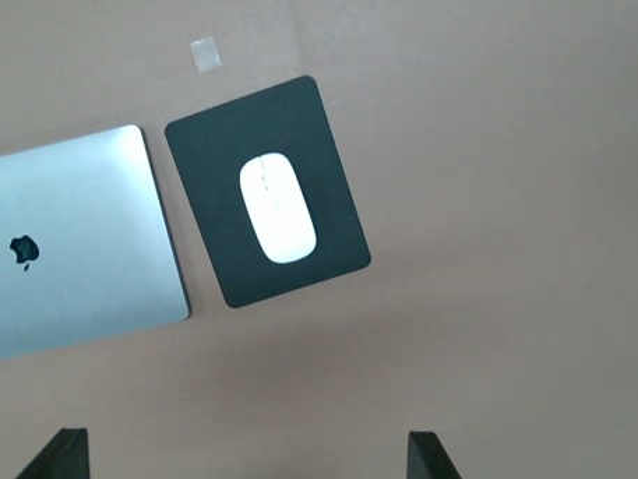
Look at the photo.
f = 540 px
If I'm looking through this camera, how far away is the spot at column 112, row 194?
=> Its depth is about 545 mm.
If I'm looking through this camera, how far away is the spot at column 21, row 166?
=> Its depth is about 538 mm.
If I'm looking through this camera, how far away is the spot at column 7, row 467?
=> Its depth is about 604 mm.
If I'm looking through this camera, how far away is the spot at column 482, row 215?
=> Its depth is about 573 mm.
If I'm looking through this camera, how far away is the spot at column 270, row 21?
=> Its depth is about 533 mm.
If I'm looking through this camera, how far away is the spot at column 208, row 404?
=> Its depth is about 598 mm.
